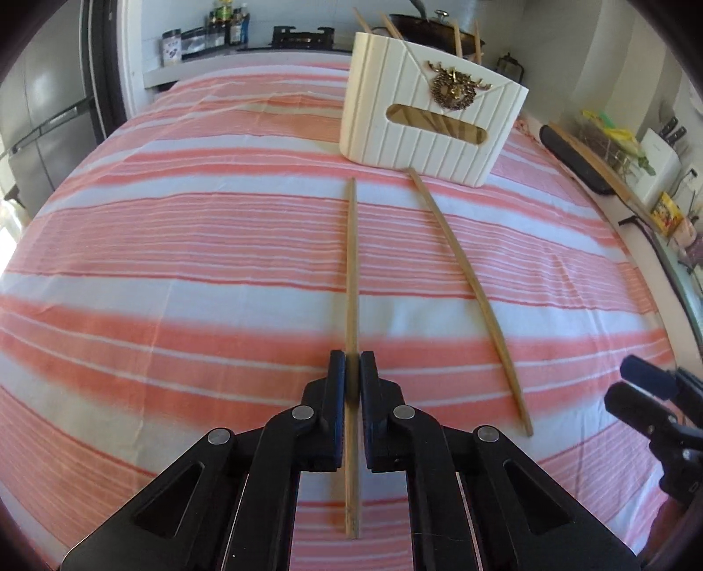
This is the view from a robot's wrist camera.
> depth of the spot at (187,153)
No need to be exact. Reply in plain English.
That's 21 cm.
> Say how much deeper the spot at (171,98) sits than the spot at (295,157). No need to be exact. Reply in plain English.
Around 12 cm deeper.
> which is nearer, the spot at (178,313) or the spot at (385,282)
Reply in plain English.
The spot at (178,313) sits closer.
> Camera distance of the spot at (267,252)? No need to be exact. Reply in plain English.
Looks like 16 cm.
